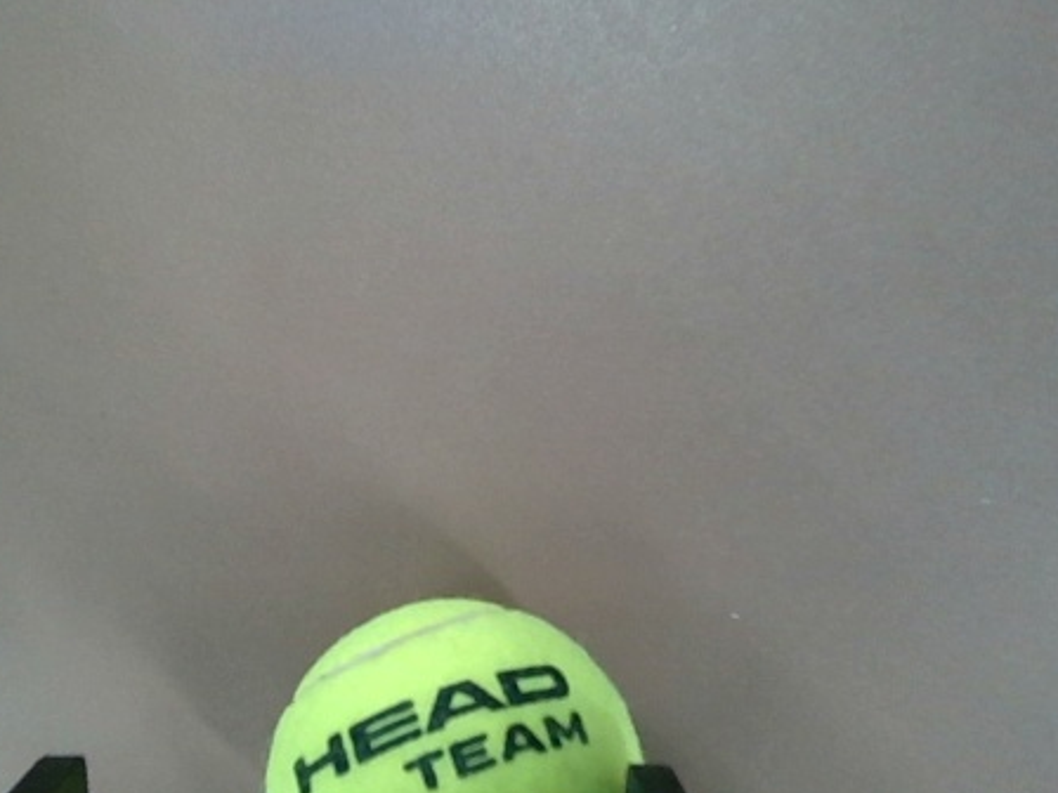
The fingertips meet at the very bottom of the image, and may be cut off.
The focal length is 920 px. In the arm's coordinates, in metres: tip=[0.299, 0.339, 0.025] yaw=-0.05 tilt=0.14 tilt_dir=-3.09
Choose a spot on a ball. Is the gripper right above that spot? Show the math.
Ball: at (452, 749)
Where the gripper would land: (363, 784)
Gap right in the image ≈ 0.018 m
Gap up in the image ≈ 0.017 m
Image right, in the arm's axes = (cos(yaw), sin(yaw)) = (cos(-0.05), sin(-0.05)) = (0.999, -0.050)
Image up, in the arm's axes = (-sin(yaw), cos(yaw)) = (0.050, 0.999)
Move = gap right × image right + gap up × image up = 0.018 × (0.999, -0.050) + 0.017 × (0.050, 0.999) = (0.019, 0.016) m
New position = tip + move = (0.299, 0.339) + (0.019, 0.016) = (0.318, 0.355) m
Length of the move = √(0.019² + 0.016²) = 0.025 m
Lined up (within 0.02 m)? 0.025 ≥ 0.02, so no
